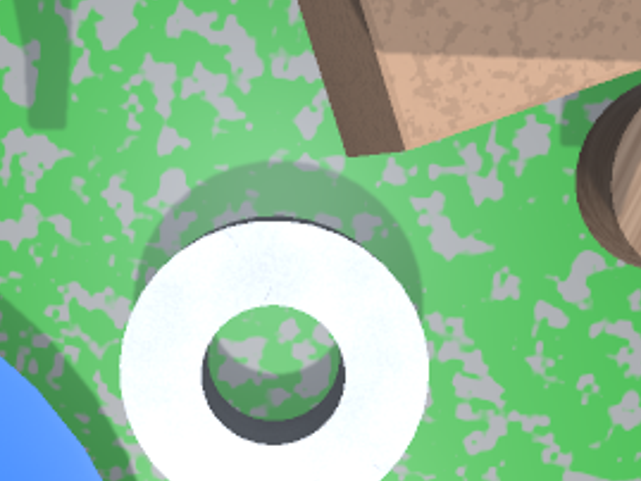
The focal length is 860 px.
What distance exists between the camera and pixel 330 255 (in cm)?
18.7

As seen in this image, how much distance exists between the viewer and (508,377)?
21.1 cm

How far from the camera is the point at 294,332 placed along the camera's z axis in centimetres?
20.7

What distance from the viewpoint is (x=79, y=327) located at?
205 millimetres

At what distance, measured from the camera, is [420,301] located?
0.208 metres

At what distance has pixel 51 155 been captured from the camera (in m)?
0.201
